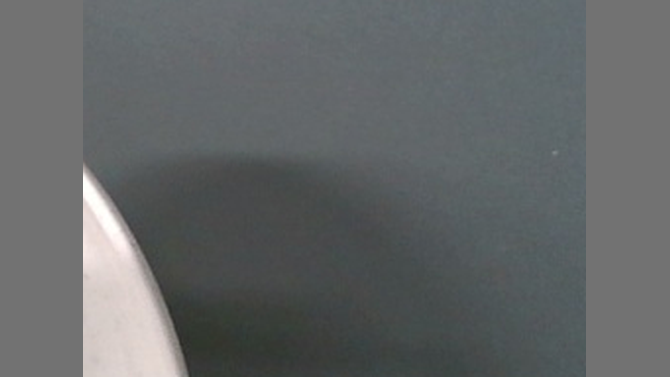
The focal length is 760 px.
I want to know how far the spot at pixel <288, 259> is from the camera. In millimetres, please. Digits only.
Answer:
286
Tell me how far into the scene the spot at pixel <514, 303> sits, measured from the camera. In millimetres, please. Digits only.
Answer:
276
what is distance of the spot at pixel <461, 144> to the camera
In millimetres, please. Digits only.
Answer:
271
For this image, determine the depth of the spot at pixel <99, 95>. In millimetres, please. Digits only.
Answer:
290
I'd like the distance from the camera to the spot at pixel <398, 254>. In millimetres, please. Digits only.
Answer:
280
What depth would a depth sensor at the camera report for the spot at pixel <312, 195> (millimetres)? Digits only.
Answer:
282
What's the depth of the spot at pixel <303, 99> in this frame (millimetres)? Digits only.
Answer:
277
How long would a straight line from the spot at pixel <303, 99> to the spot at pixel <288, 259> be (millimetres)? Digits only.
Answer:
60
